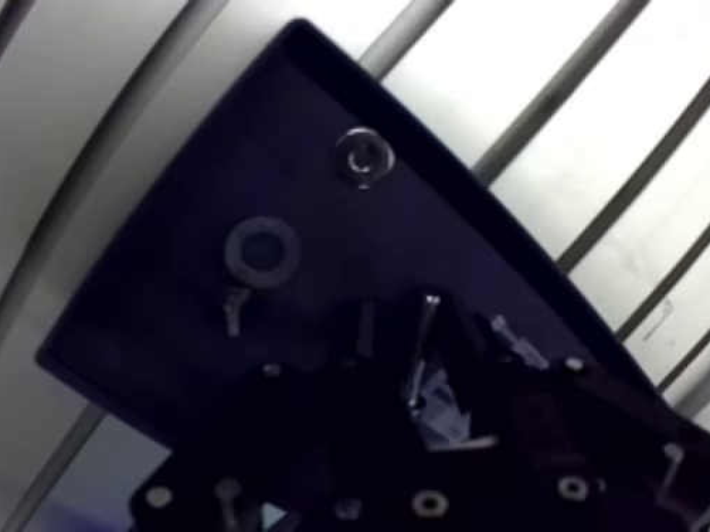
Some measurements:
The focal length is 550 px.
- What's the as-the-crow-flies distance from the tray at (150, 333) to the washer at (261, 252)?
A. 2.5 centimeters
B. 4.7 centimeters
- B
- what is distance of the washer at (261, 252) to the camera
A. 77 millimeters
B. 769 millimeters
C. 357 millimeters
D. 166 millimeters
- D
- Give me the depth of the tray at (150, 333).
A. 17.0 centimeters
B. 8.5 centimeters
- A
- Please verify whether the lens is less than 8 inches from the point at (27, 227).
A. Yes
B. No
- A
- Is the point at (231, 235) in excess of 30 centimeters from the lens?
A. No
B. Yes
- A
